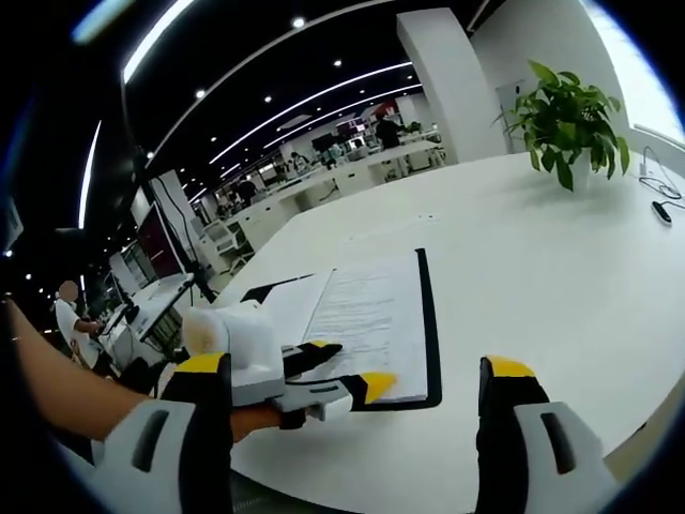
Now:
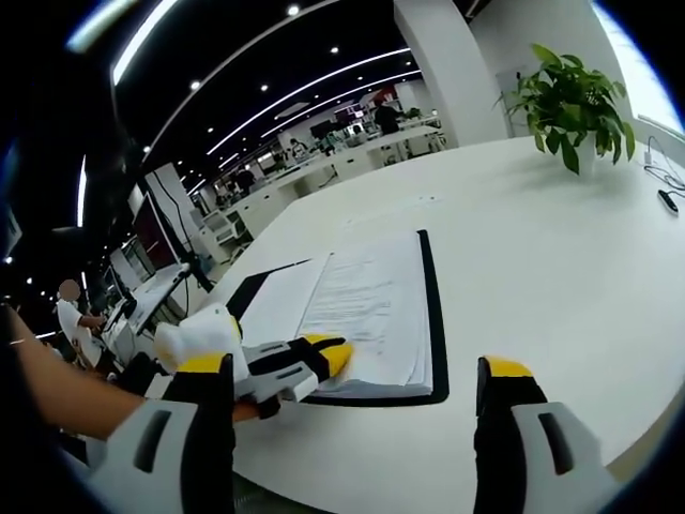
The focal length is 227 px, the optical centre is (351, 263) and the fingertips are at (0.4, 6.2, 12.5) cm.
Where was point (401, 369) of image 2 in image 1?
[400, 379]
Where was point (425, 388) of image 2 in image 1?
[421, 394]
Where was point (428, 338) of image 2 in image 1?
[424, 351]
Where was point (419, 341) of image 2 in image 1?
[416, 353]
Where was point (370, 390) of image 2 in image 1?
[372, 397]
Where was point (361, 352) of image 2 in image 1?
[364, 363]
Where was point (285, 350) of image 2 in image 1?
[296, 353]
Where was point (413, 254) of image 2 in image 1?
[412, 272]
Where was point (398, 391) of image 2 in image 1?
[397, 397]
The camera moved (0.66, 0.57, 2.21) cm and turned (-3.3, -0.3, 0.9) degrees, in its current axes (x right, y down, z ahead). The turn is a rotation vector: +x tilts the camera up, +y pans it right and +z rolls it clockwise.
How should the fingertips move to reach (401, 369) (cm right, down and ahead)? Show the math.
Same point in image 1: (400, 379)
Lens distortion: too large to triangulate
Depth ≈ 20.3 cm
Right of the camera ≈ 5.0 cm
Down from the camera ≈ 10.5 cm
Offset = (right, down, depth) − fingertips = (5.0, 10.5, 20.3) − (0.4, 6.2, 12.5) = (4.6, 4.3, 7.8) cm
Is that point where the fingertips would close? no
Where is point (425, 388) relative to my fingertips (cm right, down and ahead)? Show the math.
Same point in image 1: (421, 394)
Lens distortion: too large to triangulate
Depth ≈ 17.7 cm
Right of the camera ≈ 6.8 cm
Down from the camera ≈ 11.5 cm
Offset = (right, down, depth) − fingertips = (6.8, 11.5, 17.7) − (0.4, 6.2, 12.5) = (6.4, 5.3, 5.2) cm
Is that point where the fingertips would close? no
